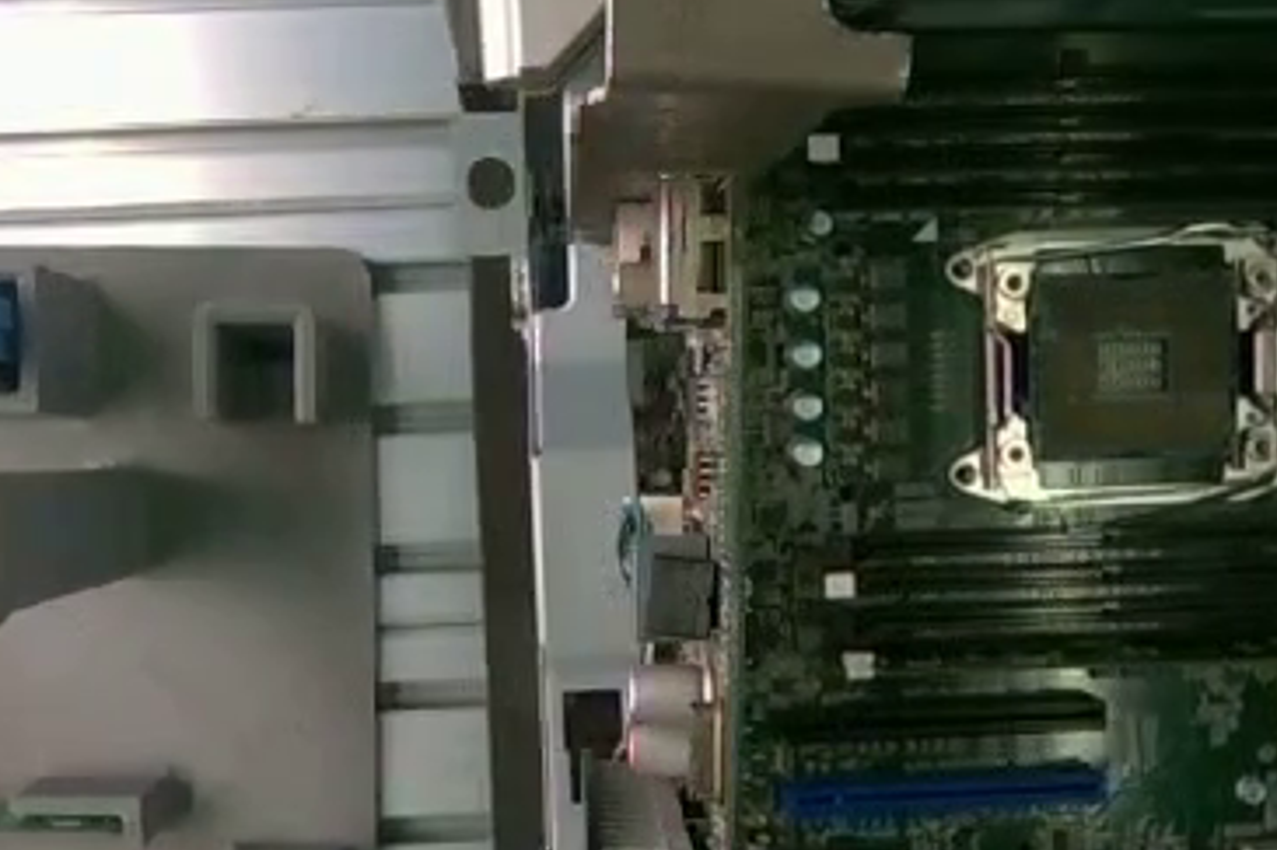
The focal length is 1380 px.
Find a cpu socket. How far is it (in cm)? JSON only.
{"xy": [1131, 341], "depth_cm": 37.7}
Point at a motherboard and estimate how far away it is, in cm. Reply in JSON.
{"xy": [1152, 473], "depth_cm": 38.1}
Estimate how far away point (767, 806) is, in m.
0.387
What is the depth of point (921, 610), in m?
0.382
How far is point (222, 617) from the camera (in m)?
0.393
